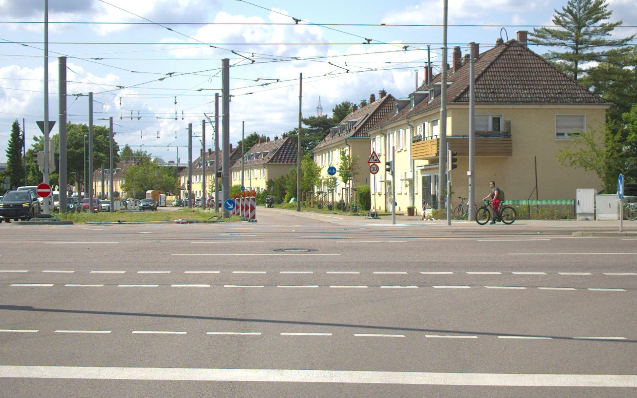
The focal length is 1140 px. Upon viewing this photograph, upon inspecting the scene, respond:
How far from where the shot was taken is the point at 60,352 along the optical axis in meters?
9.82

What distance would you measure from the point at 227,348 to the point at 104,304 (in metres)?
3.45

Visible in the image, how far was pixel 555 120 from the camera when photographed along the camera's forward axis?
6344 cm

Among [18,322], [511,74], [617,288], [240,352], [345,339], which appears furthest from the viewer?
[511,74]

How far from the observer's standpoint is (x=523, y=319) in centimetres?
1246

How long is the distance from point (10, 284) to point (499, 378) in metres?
8.31

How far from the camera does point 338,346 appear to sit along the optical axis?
10.3 m

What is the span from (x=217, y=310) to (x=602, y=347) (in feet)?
14.3

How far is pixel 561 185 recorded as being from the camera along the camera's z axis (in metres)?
63.5

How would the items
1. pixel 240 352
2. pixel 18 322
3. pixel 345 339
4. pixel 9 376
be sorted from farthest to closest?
1. pixel 18 322
2. pixel 345 339
3. pixel 240 352
4. pixel 9 376

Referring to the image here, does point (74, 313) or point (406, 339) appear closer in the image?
point (406, 339)

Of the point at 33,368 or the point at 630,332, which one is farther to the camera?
the point at 630,332

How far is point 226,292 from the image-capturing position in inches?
573

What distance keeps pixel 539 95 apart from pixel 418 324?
175ft

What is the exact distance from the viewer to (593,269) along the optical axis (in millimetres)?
18018

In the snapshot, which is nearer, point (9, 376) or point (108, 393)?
point (108, 393)

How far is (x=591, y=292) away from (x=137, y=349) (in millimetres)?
7360

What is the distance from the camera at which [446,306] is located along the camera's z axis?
13426mm

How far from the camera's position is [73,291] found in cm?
1459

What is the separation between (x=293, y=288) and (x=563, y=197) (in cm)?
5036

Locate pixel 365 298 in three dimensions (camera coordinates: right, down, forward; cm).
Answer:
(61, 128, 1417)

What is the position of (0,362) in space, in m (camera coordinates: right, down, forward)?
(-2.56, 1.35, 9.23)

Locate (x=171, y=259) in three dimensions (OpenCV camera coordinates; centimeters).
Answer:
(-242, 107, 1895)
